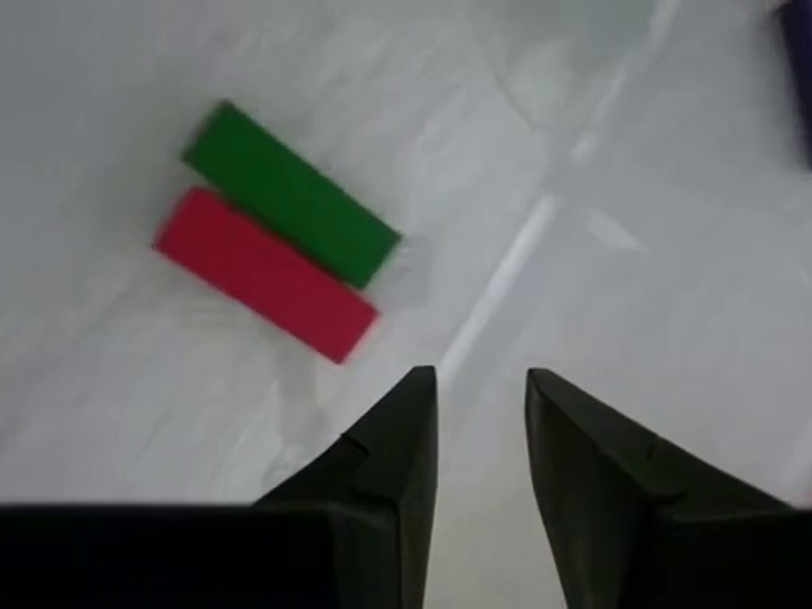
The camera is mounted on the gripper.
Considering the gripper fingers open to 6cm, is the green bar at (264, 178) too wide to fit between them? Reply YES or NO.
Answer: NO
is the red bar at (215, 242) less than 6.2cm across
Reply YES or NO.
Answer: YES
